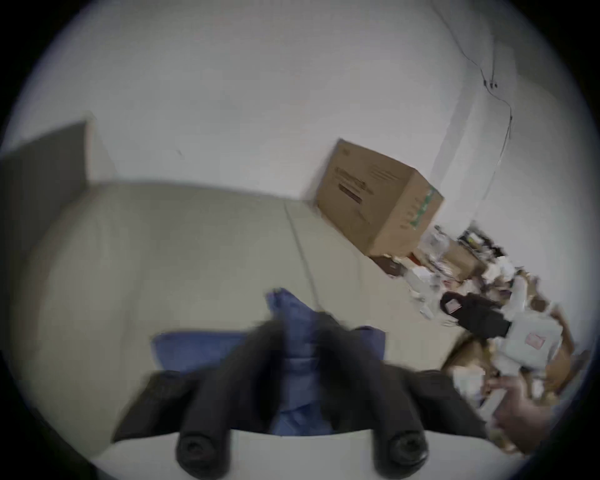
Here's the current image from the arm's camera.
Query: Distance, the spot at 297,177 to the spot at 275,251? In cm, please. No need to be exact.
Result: About 66 cm.
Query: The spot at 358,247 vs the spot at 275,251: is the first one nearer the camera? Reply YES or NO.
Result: NO.
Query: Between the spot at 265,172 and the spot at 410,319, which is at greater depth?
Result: The spot at 265,172.
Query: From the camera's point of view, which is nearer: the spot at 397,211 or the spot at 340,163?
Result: The spot at 397,211.
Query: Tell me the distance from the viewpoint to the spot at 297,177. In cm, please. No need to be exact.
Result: About 113 cm.
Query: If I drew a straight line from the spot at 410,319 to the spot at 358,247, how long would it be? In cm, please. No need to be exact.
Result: About 48 cm.
